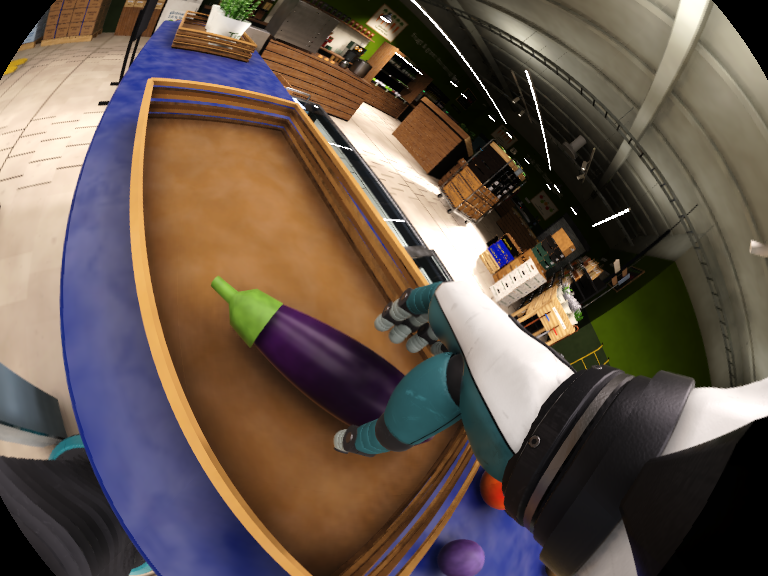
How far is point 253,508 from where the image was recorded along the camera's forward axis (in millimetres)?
118

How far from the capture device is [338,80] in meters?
3.375

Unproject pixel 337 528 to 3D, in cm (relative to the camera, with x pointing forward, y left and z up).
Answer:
(14.1, 3.6, -18.6)

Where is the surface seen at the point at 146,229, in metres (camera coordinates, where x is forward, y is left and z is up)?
(0.166, 0.216, 0.053)

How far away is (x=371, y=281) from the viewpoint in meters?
0.334

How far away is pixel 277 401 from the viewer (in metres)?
0.180

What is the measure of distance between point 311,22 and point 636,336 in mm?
7516

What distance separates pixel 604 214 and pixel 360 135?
1068.7cm

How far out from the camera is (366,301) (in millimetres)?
308

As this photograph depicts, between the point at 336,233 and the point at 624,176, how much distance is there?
8.527 metres

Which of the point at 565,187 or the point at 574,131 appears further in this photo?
the point at 565,187

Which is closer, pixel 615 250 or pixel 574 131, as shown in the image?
pixel 574 131

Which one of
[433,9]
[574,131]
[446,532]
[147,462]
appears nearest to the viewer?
[147,462]

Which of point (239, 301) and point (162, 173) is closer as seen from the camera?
point (239, 301)

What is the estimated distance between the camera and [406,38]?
17.862ft

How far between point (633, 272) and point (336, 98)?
7.145m

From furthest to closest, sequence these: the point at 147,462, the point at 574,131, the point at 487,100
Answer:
the point at 487,100, the point at 574,131, the point at 147,462

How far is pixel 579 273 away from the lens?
332.5cm

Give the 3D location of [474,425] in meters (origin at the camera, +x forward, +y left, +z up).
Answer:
(0.073, -0.029, -0.044)

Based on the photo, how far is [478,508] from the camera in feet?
0.762

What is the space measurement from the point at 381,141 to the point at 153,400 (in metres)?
5.740

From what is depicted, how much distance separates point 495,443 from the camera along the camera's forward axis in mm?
62

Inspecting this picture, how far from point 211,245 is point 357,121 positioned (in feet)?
19.052
